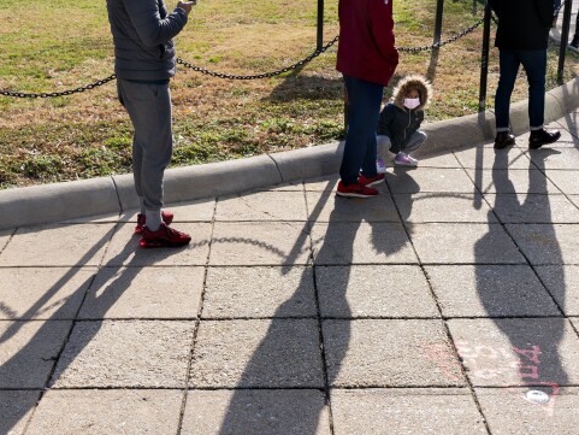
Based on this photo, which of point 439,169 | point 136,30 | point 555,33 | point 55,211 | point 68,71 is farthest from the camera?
point 555,33

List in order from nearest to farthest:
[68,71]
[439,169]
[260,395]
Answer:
[260,395] < [439,169] < [68,71]

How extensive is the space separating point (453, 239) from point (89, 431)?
287 centimetres

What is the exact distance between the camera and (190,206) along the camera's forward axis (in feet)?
19.7

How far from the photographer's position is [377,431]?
3.48 meters

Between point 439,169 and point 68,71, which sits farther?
point 68,71

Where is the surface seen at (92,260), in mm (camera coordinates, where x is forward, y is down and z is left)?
(5085, 273, 1242)

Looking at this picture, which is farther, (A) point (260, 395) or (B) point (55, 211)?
(B) point (55, 211)

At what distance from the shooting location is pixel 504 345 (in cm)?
415

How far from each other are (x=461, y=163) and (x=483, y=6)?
8.93 m

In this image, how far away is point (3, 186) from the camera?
6.06 metres

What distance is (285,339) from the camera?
4172mm

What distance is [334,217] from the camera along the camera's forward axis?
580cm

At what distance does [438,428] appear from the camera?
3512mm

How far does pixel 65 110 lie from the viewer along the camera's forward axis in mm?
8075

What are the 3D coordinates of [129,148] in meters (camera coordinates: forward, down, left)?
(6.90, -0.59, 1.37)

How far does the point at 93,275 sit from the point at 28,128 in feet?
9.99

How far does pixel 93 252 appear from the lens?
17.1ft

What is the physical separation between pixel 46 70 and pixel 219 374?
6982mm

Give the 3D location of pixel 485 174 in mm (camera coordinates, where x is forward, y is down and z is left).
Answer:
(6717, -353, -1585)

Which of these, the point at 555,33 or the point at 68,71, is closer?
the point at 68,71

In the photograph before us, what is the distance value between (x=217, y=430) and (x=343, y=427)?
0.54m

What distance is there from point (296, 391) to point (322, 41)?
7934mm
